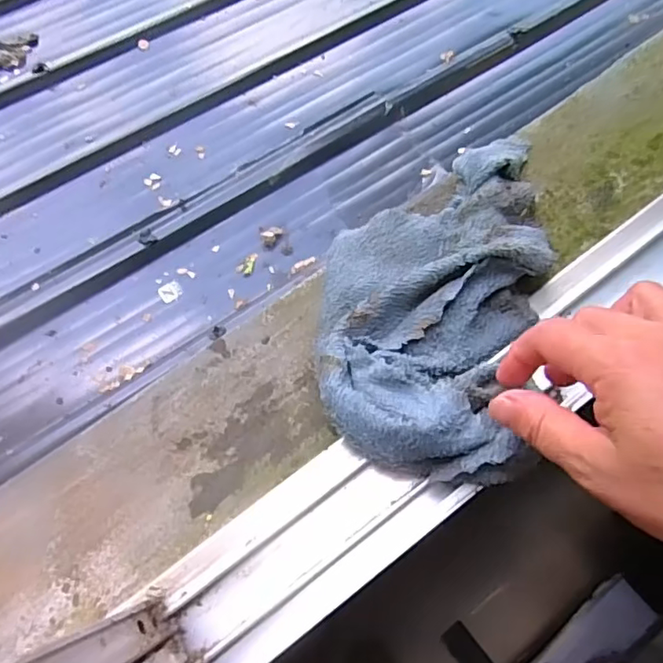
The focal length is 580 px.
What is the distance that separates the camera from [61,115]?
108.7cm

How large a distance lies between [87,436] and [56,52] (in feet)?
3.493

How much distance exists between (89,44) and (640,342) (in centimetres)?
124.1

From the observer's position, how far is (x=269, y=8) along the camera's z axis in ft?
3.980

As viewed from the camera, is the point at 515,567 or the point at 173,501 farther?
the point at 515,567

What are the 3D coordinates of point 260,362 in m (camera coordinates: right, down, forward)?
(-0.044, 0.019, 0.361)

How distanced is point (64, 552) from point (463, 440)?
0.229 metres

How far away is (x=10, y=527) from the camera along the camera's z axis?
1.096 ft

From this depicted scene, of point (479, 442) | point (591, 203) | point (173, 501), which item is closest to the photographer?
point (479, 442)

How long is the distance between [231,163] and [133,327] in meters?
0.350

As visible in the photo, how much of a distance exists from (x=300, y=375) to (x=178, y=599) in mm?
139

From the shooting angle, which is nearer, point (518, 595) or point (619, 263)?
point (619, 263)

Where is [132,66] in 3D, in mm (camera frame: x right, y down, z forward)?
(-389, -517, 1140)

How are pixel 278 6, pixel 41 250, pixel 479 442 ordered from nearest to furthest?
pixel 479 442 → pixel 41 250 → pixel 278 6

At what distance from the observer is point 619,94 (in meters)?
0.424

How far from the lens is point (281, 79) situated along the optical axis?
3.769 ft

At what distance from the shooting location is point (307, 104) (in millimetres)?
1112

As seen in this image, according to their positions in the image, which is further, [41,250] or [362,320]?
[41,250]

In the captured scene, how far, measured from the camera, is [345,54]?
1.168 m

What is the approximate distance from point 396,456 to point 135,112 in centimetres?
102.0

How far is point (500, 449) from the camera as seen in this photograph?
284 mm

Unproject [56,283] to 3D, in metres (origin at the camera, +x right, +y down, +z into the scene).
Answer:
(-0.440, -0.076, 0.933)

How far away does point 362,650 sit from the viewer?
1072mm
